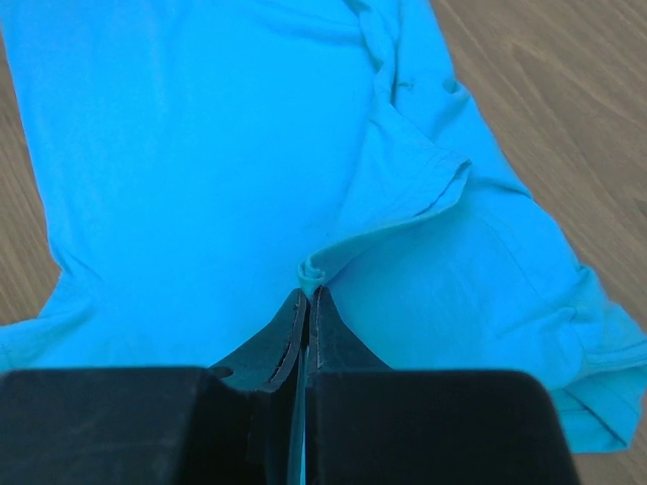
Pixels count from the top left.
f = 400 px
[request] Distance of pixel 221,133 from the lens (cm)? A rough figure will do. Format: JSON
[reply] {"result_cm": 31}
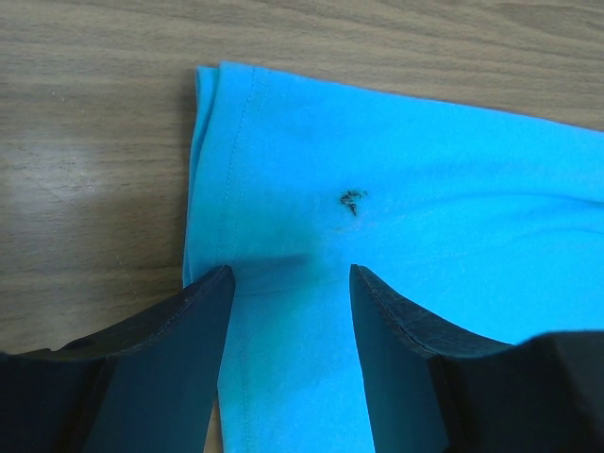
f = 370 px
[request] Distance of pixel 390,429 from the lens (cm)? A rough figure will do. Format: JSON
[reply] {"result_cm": 8}
